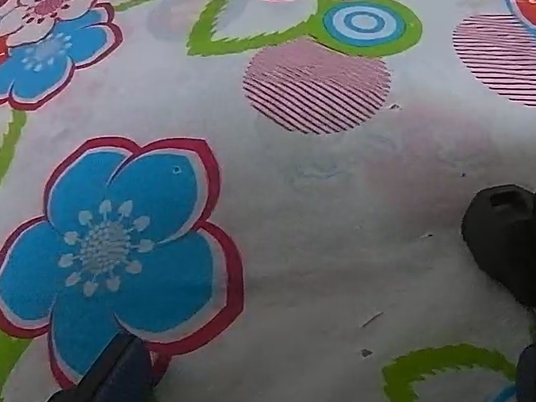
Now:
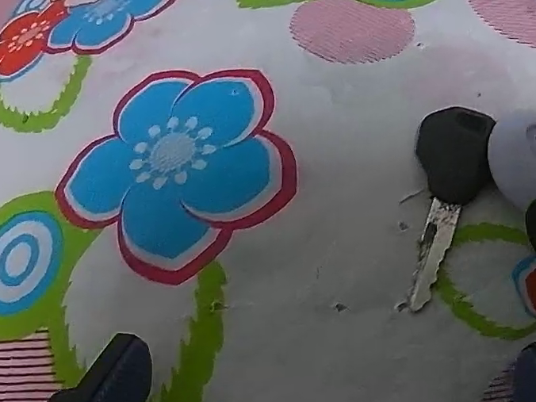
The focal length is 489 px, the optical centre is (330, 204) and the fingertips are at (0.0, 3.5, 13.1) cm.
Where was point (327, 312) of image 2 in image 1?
out of view
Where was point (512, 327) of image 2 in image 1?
out of view
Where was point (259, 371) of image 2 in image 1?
out of view
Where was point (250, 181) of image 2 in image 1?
[191, 291]
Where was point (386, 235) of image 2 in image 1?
[345, 364]
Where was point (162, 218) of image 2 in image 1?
[93, 333]
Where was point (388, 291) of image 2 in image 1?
out of view
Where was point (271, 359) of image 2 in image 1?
out of view
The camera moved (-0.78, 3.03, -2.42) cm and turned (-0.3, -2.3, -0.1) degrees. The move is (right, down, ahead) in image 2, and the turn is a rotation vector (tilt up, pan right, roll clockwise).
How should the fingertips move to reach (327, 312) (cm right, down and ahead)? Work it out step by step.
In image 1: out of view, so can't triangulate
Depth by eye ≈ 12.8 cm
Right of the camera = (x − centre x) × depth / focal length = (327 − 330) × 12.8 / 489 = -0.1 cm
Down from the camera = (y − centre y) × depth / focal length = (312 − 204) × 12.8 / 489 = 2.8 cm
From the fingertips = (right, down, depth) − fingertips = (-0.1, 2.8, 12.8) − (0.0, 3.5, 13.1) = (-0.1, -0.7, -0.3) cm
Between the fingers? yes
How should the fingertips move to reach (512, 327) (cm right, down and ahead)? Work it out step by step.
In image 1: out of view, so can't triangulate
Depth by eye ≈ 12.2 cm
Right of the camera ≈ 4.9 cm
Down from the camera ≈ 3.3 cm
From the fingertips = (right, down, depth) − fingertips = (4.9, 3.3, 12.2) − (0.0, 3.5, 13.1) = (4.9, -0.2, -0.9) cm
Between the fingers? maybe
